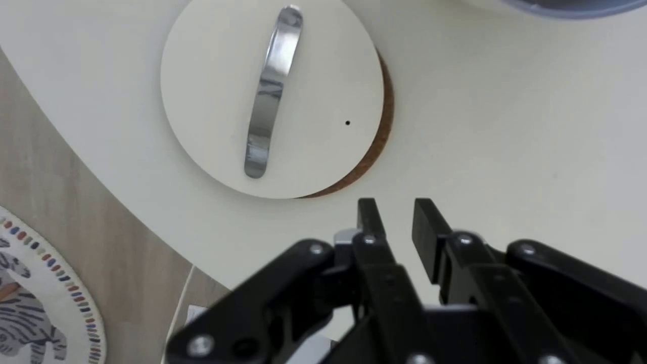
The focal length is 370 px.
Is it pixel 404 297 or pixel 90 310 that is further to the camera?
pixel 90 310

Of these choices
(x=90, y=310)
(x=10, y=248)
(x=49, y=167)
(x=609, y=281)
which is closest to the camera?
(x=609, y=281)

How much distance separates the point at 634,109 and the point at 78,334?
6.327 ft

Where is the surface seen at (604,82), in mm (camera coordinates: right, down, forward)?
(259, -94, 346)

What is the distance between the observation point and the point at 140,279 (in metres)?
1.43

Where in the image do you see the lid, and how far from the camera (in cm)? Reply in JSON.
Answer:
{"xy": [323, 76], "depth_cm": 32.8}

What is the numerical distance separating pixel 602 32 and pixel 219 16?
33.4 centimetres

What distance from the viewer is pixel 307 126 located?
348 mm

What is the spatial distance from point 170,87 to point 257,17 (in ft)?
0.35

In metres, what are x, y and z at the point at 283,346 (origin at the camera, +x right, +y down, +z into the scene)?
(-0.012, 0.044, 0.100)

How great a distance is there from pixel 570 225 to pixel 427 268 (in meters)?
0.35

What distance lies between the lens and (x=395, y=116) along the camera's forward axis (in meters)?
0.36

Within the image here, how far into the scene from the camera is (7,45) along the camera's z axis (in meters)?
0.33

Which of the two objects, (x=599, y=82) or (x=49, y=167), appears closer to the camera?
(x=599, y=82)

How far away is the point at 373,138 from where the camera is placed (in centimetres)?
35.1

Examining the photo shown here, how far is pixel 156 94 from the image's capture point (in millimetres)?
352

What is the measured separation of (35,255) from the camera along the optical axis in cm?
138.4

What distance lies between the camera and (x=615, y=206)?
405 millimetres
